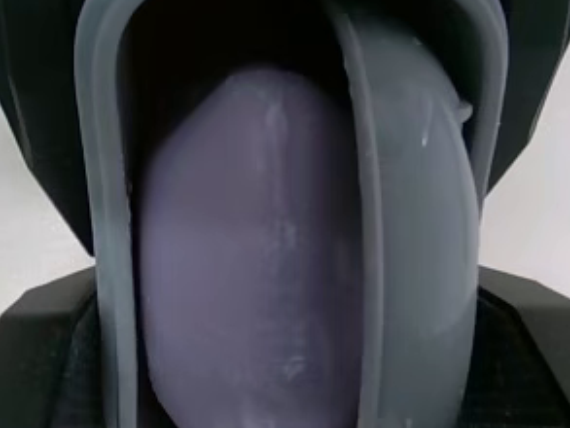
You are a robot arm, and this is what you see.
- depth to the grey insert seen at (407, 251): 0.066 m.
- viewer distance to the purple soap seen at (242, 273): 0.067 m.
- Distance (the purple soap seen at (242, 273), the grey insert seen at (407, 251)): 0.014 m.
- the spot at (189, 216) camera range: 0.070 m.
